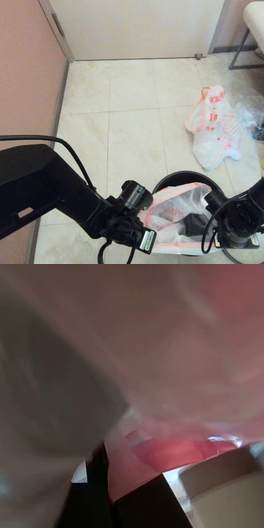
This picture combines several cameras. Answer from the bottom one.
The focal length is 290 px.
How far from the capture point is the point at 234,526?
861mm

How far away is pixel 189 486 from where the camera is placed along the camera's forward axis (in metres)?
0.919

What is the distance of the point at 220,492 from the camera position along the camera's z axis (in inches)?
35.41

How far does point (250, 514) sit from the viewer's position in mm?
865

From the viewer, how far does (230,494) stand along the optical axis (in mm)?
884

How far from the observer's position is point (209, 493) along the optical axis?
903mm
